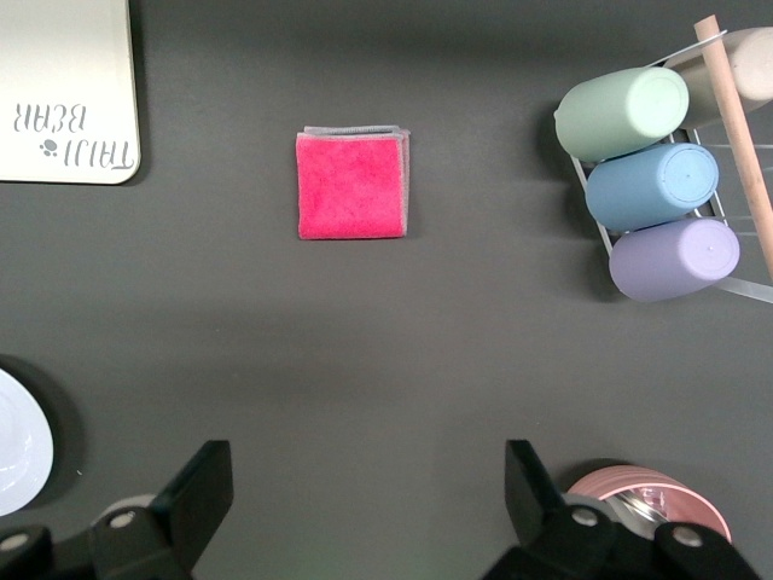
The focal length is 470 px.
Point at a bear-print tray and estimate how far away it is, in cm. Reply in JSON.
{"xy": [67, 91], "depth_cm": 50.9}
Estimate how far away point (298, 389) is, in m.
0.577
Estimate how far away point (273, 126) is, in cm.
51.4
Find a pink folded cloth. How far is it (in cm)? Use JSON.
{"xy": [352, 185], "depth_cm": 50.8}
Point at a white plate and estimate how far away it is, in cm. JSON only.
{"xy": [21, 440], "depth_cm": 58.8}
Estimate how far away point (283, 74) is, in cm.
50.3
